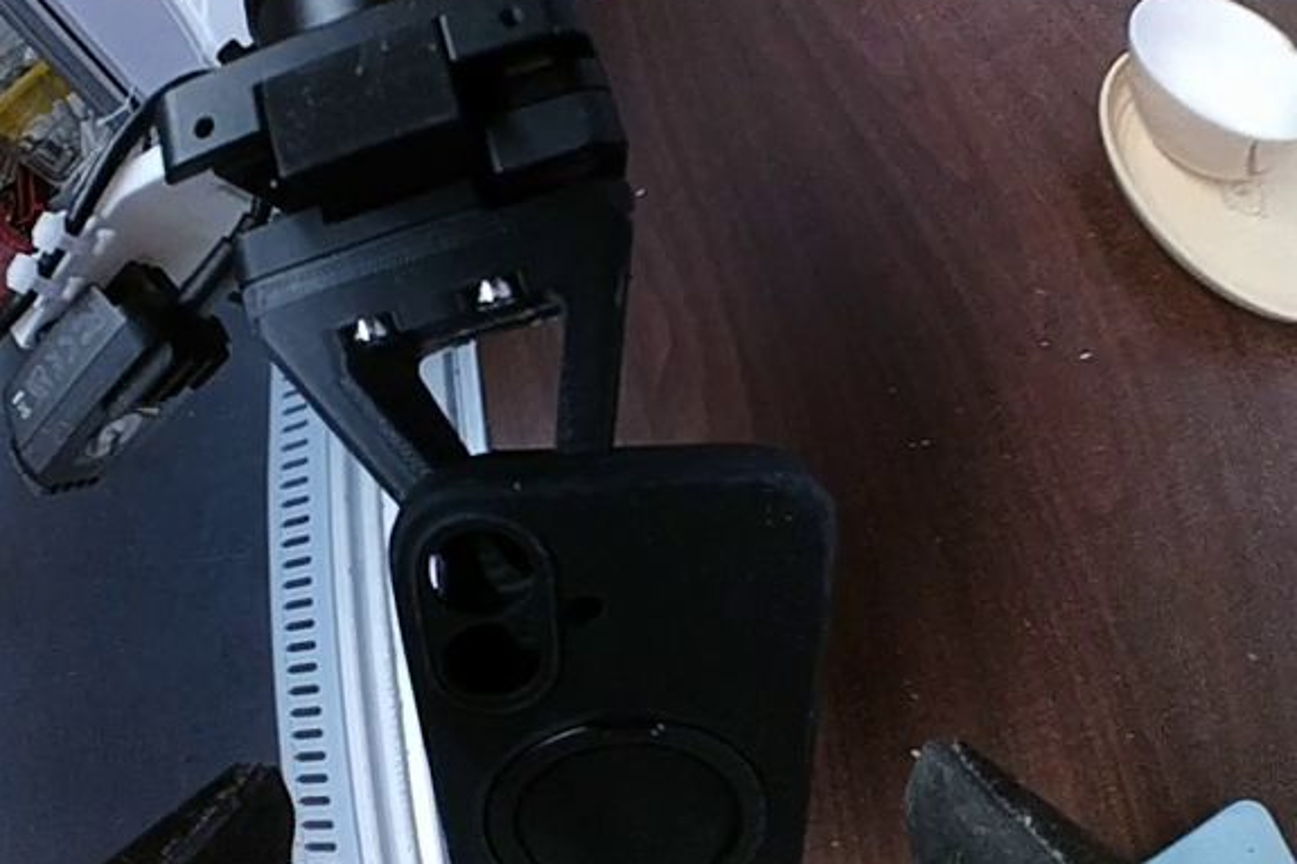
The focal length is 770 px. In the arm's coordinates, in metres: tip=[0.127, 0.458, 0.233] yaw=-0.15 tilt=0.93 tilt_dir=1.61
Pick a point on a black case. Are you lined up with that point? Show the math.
Black case: pixel (612, 614)
Spot straight below the gripper: (657, 794)
Offset right in the image ≈ -0.002 m
Offset up in the image ≈ 0.031 m
Image right, in the arm's axes = (cos(yaw), sin(yaw)) = (cos(-0.15), sin(-0.15)) = (0.989, -0.149)
Image up, in the arm's axes = (-sin(yaw), cos(yaw)) = (0.149, 0.989)
Move = offset right * image right + offset up * image up = -0.002 * (0.989, -0.149) + 0.031 * (0.149, 0.989) = (0.003, 0.031) m
Target = tip + move = (0.127, 0.458) + (0.003, 0.031) = (0.130, 0.489) m
Distance to move = sqrt(0.003^2 + 0.031^2) = 0.031 m
Lined up (within 0.02 m)? 0.031 >= 0.02, so no
